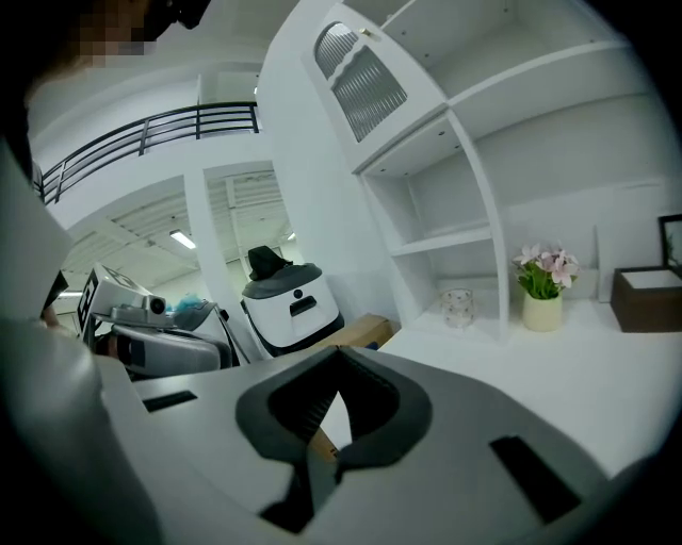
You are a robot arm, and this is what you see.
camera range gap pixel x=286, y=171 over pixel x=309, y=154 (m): 0.4
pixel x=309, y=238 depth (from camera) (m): 1.4
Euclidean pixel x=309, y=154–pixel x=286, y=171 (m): 0.5
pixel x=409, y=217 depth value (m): 0.5
